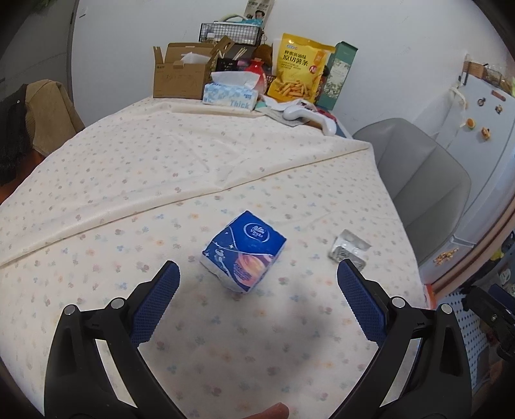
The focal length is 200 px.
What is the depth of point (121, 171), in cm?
23.3
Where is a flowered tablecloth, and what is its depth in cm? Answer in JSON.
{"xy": [158, 179], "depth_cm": 23.9}
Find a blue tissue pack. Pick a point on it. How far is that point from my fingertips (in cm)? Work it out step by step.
Where the fingertips would meet: pixel (257, 258), depth ≈ 13.1 cm
Blue tissue pack: pixel (244, 250), depth ≈ 17.6 cm
Forward = object depth − fingertip depth = 17.6 − 13.1 = 4.5 cm
Right of the fingertips ≈ -1.1 cm
Down from the fingertips ≈ 0.5 cm
Total distance = √(forward² + right² + down²) = √(4.5² + (-1.1)² + 0.5²) = 4.7 cm
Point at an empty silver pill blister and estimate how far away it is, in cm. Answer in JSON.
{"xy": [349, 250], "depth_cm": 20.1}
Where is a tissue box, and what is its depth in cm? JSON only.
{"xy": [230, 95], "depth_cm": 45.2}
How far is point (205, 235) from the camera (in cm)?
19.9
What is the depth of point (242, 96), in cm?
45.2
